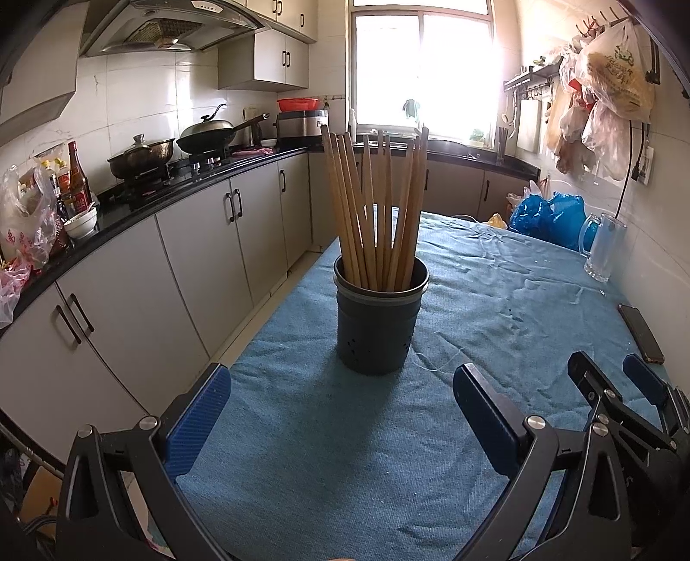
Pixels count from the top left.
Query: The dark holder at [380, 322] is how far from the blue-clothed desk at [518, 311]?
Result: The segment joining the blue-clothed desk at [518, 311] and the dark holder at [380, 322] has a length of 25.6 cm.
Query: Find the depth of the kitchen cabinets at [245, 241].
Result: The distance between the lens and the kitchen cabinets at [245, 241] is 115.8 cm.
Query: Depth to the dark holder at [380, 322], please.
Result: The dark holder at [380, 322] has a depth from the camera of 20.7 cm.
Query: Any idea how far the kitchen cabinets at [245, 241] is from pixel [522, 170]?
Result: The distance from the kitchen cabinets at [245, 241] to pixel [522, 170] is 158.7 cm.
